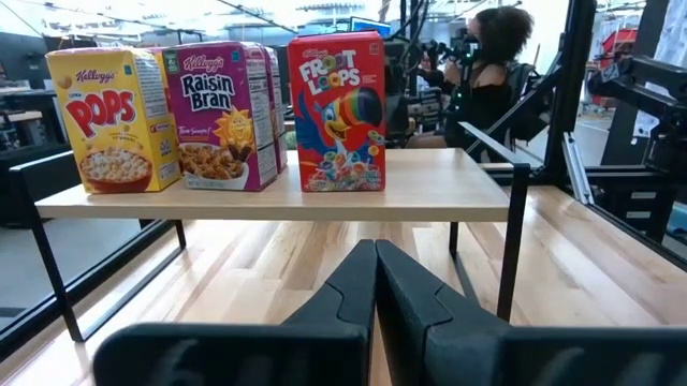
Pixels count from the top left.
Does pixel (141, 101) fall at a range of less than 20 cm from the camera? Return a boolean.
false

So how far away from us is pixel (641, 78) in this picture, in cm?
68.6 cm

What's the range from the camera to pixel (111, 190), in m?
0.316 m

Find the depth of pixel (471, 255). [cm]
48.7 cm

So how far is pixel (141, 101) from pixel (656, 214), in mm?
924 mm

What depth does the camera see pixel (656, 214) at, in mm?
710 mm

